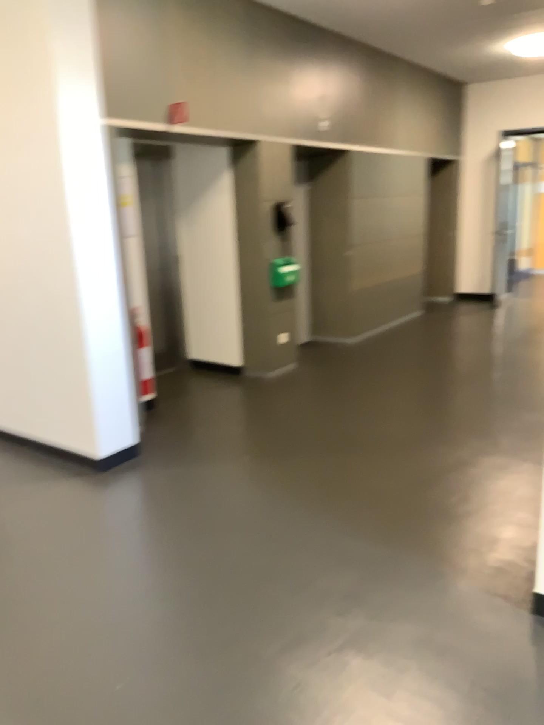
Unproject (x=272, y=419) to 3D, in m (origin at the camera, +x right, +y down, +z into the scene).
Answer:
(0.01, 0.49, 4.59)

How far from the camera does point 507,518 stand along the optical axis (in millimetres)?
3016

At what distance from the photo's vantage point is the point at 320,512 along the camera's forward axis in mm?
3158

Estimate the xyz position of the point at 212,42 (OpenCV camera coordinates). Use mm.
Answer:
(-437, -2339, 4582)

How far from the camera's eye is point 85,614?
95.2 inches

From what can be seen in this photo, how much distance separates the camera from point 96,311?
3.64 m

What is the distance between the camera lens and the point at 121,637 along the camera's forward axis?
2275mm

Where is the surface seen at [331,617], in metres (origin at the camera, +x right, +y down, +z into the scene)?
(0.23, 1.01, 2.34)

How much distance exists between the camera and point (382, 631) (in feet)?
7.37

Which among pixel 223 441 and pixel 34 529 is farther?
pixel 223 441

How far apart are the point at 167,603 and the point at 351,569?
2.60ft

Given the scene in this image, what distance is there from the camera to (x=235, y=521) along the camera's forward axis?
10.2ft

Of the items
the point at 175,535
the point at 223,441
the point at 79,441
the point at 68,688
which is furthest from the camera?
the point at 223,441

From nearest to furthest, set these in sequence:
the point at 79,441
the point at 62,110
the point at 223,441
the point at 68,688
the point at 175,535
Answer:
the point at 68,688 < the point at 175,535 < the point at 62,110 < the point at 79,441 < the point at 223,441

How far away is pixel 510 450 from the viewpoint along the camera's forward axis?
3844 millimetres

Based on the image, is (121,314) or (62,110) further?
(121,314)

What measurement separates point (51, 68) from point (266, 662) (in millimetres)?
3055

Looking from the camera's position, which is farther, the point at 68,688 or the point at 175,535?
the point at 175,535

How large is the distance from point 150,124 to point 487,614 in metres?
3.48

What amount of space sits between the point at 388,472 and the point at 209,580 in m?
1.39

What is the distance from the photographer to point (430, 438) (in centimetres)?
408

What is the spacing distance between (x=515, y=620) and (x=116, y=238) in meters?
3.12

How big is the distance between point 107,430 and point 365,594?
78.6 inches
